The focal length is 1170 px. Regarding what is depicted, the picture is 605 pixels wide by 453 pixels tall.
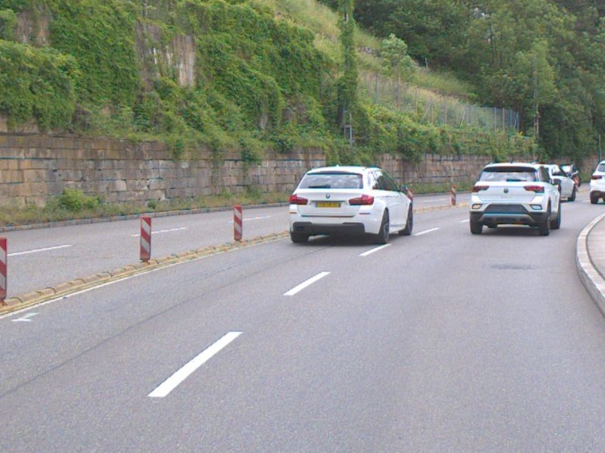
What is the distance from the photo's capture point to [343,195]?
21.4 meters

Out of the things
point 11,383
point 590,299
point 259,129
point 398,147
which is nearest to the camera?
point 11,383

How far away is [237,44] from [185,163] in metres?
9.14

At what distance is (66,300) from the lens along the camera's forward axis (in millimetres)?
13325

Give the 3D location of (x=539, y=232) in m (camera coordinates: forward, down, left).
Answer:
(25.53, 0.14, -5.22)

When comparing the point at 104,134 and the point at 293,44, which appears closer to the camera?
the point at 104,134

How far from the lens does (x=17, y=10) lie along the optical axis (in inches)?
1302

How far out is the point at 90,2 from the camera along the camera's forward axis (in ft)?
118

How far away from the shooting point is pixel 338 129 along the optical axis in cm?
5238

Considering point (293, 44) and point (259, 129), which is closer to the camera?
point (259, 129)

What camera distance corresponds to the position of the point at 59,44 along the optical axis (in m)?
34.3

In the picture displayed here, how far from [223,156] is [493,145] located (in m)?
34.2

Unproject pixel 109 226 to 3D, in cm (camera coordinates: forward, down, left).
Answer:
(2828, -1, 458)

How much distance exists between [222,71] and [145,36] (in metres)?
5.75

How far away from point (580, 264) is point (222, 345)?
29.9ft

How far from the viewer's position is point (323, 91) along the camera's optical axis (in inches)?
2146

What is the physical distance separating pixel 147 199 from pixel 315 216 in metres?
14.2

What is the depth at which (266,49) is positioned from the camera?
47.8 meters

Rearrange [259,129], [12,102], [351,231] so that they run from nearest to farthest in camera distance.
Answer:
1. [351,231]
2. [12,102]
3. [259,129]

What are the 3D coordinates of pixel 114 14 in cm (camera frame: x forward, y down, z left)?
(3692, -633, 589)

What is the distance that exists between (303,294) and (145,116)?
80.8 ft

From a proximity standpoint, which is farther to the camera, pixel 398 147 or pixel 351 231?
pixel 398 147

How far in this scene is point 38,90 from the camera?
29.9 metres
